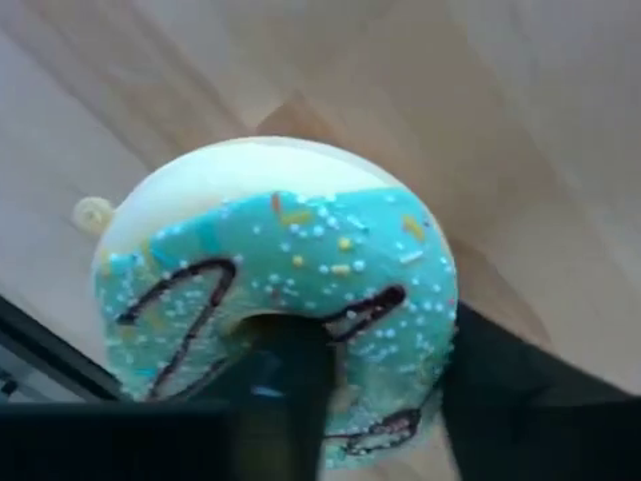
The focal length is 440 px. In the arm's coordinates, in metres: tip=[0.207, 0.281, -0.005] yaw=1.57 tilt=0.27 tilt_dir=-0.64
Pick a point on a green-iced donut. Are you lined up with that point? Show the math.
Green-iced donut: pixel (281, 267)
Where the gripper would land: (388, 315)
Error right in the picture: about -0.017 m
Error up in the picture: about 0.032 m
Picture right, in the arm's axes = (cos(yaw), sin(yaw)) = (cos(1.57), sin(1.57)) = (0.001, 1.000)
Picture up, in the arm's axes = (-sin(yaw), cos(yaw)) = (-1.000, 0.001)
Move = error right * picture right + error up * picture up = -0.017 * (0.001, 1.000) + 0.032 * (-1.000, 0.001) = (-0.032, -0.017) m
Target = tip + move = (0.207, 0.281) + (-0.032, -0.017) = (0.175, 0.264) m
Distance to move = sqrt((-0.032)^2 + (-0.017)^2) = 0.036 m
Lined up (within 0.02 m)? 0.036 >= 0.02, so no
